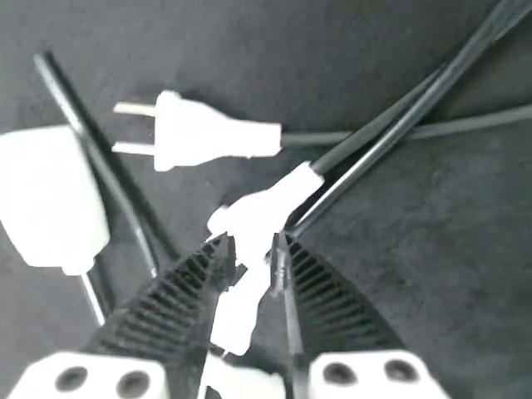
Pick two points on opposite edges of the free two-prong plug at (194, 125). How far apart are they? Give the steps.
Physical size ≈ 2.2 cm
Edges: (191, 100), (200, 164)
Size in pixels = √((200 - 191)² + (164 - 100)²) = 65 px
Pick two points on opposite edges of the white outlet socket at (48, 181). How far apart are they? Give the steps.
Physical size ≈ 5.3 cm
Edges: (41, 128), (60, 267)
Size in pixels = √((60 - 41)² + (267 - 128)²) = 140 px
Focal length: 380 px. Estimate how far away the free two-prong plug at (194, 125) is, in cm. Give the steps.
Distance = focal length · physical size / size in pixels = 380 · 2.2 / 65 = 12.9 cm
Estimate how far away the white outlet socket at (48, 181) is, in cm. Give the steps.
Distance = focal length · physical size / size in pixels = 380 · 5.3 / 140 = 14.4 cm
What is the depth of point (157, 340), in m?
0.086
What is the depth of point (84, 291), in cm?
16.9
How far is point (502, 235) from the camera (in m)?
0.123
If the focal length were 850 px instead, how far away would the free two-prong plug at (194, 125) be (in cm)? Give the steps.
Distance = focal length · physical size / size in pixels = 850 · 2.2 / 65 = 28.8 cm
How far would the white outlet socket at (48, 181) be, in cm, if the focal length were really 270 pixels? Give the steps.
Distance = focal length · physical size / size in pixels = 270 · 5.3 / 140 = 10.2 cm
